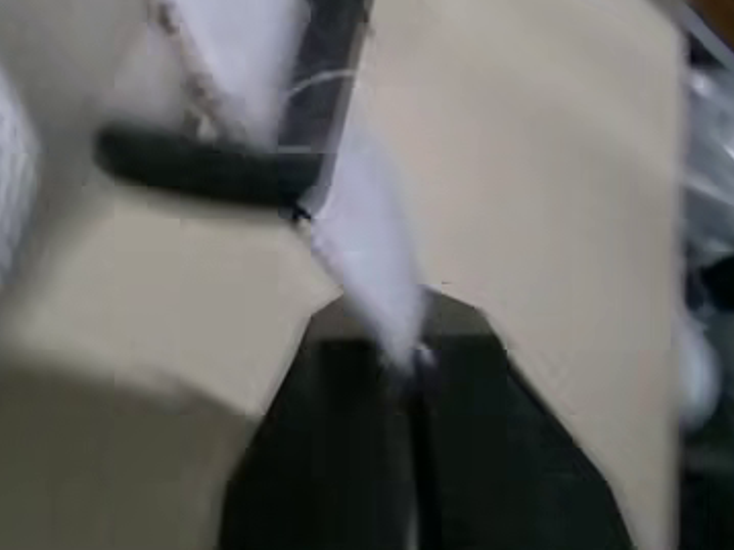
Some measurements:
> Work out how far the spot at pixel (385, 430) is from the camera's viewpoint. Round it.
7 centimeters
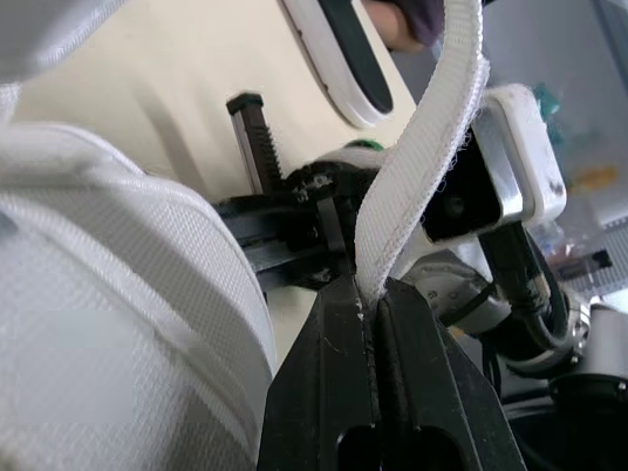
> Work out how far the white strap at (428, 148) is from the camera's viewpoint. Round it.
8 centimeters
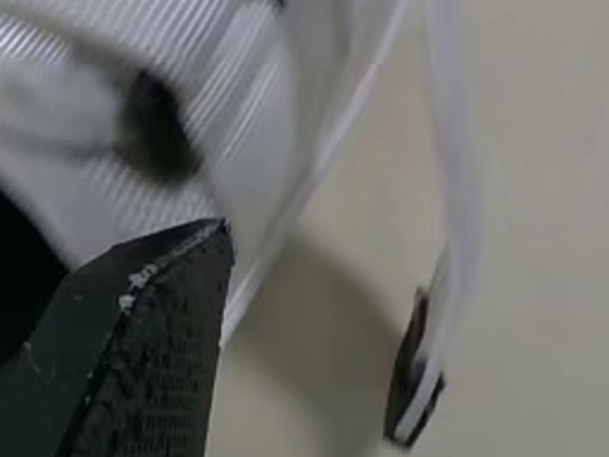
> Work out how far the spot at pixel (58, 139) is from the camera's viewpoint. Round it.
11 centimeters
